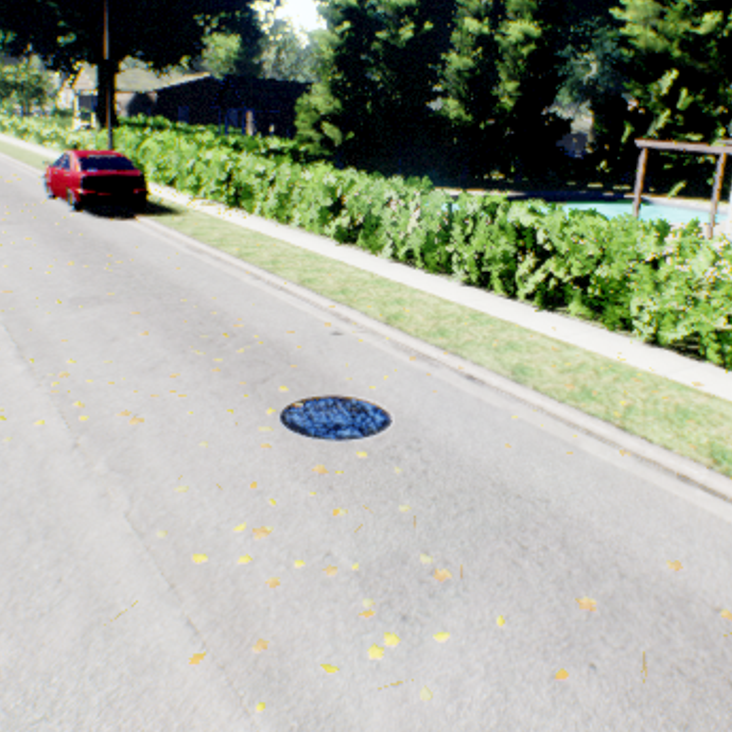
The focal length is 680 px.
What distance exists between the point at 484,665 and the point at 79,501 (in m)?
3.29

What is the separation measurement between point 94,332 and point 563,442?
630cm

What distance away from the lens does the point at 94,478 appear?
19.4ft

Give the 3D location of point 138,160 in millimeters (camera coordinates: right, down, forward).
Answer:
(-9235, -8615, 28206)

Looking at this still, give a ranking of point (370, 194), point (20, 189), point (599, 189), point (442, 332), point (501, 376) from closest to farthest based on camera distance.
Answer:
point (501, 376) < point (442, 332) < point (370, 194) < point (20, 189) < point (599, 189)

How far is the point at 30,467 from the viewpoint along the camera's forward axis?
238 inches

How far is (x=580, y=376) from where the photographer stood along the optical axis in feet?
27.5

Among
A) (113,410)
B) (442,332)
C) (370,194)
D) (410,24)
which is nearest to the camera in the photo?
(113,410)

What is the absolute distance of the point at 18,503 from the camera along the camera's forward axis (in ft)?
18.2

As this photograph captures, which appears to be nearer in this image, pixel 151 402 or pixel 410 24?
pixel 151 402

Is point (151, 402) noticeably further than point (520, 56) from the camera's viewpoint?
No

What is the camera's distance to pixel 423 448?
21.7 ft

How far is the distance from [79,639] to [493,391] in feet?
16.8

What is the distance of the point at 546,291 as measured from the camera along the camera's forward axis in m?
12.2

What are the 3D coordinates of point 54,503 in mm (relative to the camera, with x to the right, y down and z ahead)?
(-2304, 986, 5547)

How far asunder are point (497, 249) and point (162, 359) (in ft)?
20.6

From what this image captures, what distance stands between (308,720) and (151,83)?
236 feet

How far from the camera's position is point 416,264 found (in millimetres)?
14055

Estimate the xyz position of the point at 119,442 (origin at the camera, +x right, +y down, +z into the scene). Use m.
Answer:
(-2.18, 0.64, 6.52)

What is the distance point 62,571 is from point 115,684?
1.12 meters

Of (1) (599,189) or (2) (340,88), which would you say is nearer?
(2) (340,88)

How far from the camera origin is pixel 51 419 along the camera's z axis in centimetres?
693

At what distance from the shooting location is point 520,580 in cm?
480
